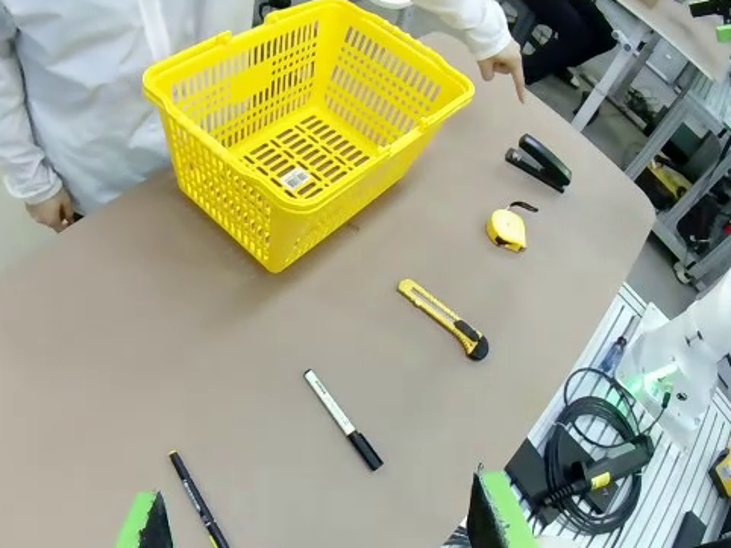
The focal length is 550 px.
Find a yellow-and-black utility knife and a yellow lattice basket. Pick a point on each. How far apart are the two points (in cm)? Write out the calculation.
Yellow-and-black utility knife: pixel (445, 316), depth ≈ 69.5 cm
Yellow lattice basket: pixel (319, 207), depth ≈ 53.0 cm
Difference across the image ≈ 19.9 cm
Depth difference = 69.5 - 53.0 = 16.5 cm
Distance = √(difference across the image² + depth difference²) = √(19.9² + 16.5²) = 25.9 cm
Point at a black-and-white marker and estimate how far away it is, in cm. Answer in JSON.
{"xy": [343, 421], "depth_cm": 61.5}
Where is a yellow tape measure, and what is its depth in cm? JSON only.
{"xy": [508, 228], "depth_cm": 76.5}
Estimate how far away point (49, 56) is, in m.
0.54
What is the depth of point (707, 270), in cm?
204.6
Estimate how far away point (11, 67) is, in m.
0.56
